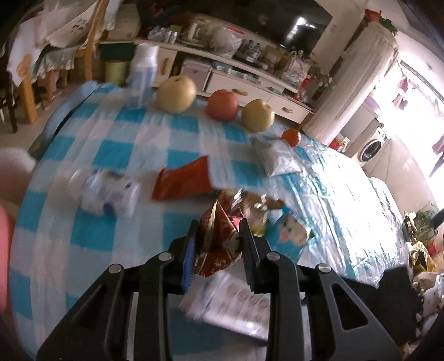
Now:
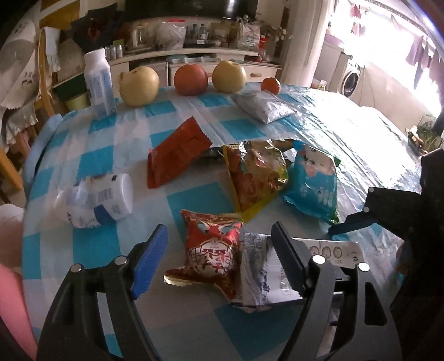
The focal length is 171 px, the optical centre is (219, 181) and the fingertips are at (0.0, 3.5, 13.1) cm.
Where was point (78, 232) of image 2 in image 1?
[83, 212]
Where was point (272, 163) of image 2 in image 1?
[254, 220]
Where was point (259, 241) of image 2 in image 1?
[217, 276]
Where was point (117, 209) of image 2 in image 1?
[122, 211]
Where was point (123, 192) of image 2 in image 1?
[131, 200]
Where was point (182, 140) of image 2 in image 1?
[191, 176]
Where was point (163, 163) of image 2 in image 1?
[169, 186]
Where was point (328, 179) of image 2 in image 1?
[294, 249]
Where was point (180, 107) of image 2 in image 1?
[204, 131]
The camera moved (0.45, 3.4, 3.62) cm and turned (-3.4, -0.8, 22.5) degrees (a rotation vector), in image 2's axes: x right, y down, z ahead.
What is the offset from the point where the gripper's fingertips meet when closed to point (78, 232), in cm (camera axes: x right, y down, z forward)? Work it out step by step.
In image 1: (83, 212)
Lens distortion: too large to triangulate
Estimated depth ≈ 12.0 cm
Right of the camera ≈ -13.9 cm
Down from the camera ≈ 5.1 cm
From the fingertips = (right, down, depth) - fingertips = (-13.9, 5.1, 12.0) - (0.0, 3.5, 13.1) = (-13.9, 1.6, -1.1) cm
If I closed now, would that point be between the fingertips? no
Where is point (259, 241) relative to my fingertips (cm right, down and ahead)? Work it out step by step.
In image 1: (217, 276)
Lens distortion: too large to triangulate
Estimated depth ≈ 11.2 cm
Right of the camera ≈ 2.8 cm
Down from the camera ≈ 4.2 cm
From the fingertips = (right, down, depth) - fingertips = (2.8, 4.2, 11.2) - (0.0, 3.5, 13.1) = (2.8, 0.7, -1.9) cm
If I closed now, would that point be between the fingertips? maybe
